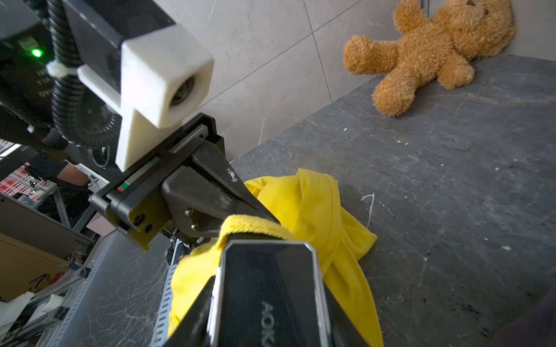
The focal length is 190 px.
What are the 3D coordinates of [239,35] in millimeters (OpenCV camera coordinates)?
(-79, -355, 534)

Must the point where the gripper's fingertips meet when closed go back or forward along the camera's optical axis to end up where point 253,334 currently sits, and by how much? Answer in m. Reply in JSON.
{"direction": "back", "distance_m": 0.034}

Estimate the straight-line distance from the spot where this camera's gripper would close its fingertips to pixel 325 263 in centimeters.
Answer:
15.9

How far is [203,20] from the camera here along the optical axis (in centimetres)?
50.6

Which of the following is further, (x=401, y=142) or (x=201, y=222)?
(x=401, y=142)

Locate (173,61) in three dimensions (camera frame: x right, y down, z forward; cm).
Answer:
(-3.6, -4.0, 7.5)

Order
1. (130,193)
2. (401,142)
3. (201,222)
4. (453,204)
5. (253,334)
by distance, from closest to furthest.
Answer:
1. (253,334)
2. (130,193)
3. (201,222)
4. (453,204)
5. (401,142)

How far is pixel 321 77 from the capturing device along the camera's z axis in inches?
24.23

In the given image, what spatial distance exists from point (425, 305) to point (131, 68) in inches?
12.91

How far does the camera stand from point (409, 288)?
240mm

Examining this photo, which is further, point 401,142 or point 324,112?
point 324,112

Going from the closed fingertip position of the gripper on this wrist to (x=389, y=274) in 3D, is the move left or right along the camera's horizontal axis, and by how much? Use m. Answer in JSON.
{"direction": "right", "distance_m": 0.161}

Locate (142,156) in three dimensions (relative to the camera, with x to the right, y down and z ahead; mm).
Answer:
(-87, -11, 135)

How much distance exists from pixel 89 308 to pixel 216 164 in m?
0.68

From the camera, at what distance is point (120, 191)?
119 mm

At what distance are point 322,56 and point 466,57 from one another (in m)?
0.32

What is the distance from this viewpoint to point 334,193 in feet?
0.94

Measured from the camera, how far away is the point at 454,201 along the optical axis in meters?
0.28

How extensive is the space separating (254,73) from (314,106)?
0.744ft

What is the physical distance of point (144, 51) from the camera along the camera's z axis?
6.6cm

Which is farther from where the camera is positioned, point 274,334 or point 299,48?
point 299,48

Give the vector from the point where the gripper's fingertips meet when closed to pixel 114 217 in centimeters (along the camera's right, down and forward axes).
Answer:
(-9.3, -2.6, 2.2)

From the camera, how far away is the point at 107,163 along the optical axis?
15.2 cm

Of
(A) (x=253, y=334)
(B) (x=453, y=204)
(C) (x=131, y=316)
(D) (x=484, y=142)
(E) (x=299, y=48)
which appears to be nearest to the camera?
(A) (x=253, y=334)

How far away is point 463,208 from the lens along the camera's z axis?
0.27 m

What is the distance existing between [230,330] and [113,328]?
0.57 m

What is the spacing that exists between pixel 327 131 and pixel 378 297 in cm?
37.6
